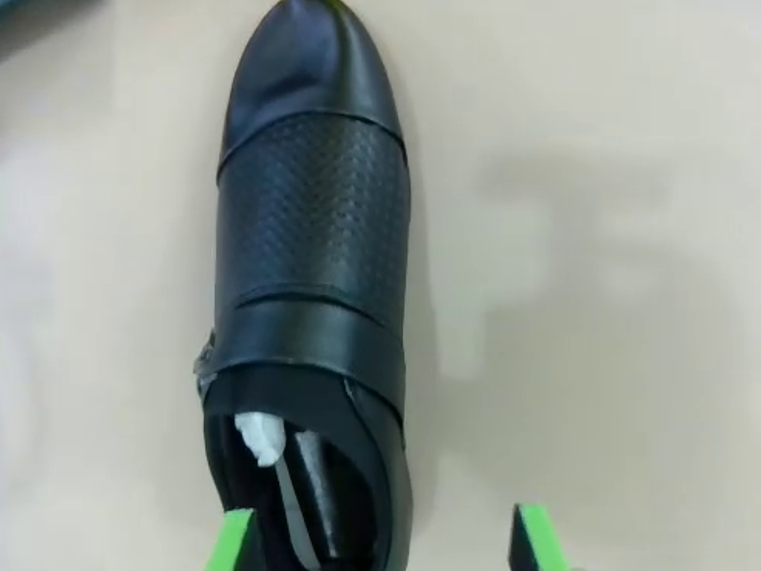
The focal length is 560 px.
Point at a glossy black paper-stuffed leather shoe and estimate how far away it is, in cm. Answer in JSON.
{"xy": [301, 369], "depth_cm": 17.4}
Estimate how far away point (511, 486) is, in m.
0.27
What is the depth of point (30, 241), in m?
0.28
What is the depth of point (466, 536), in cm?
27.7
